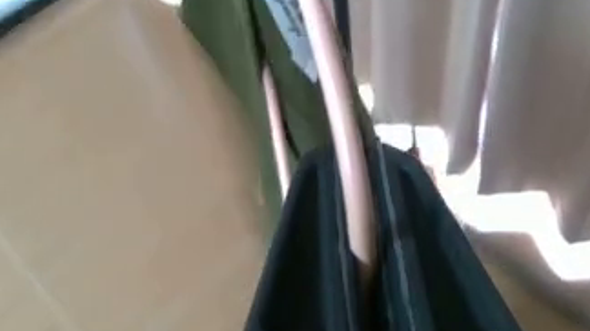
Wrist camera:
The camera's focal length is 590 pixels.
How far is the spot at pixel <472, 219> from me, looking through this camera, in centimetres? approximately 115.2 centimetres
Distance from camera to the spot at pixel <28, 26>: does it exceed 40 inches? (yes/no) yes
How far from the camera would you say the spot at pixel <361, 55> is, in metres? approximately 1.188 metres
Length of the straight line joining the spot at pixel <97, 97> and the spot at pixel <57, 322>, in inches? approximately 23.8 inches
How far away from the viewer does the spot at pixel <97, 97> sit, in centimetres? approximately 155.5 centimetres
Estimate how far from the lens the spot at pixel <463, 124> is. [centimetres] approximately 108.3 centimetres
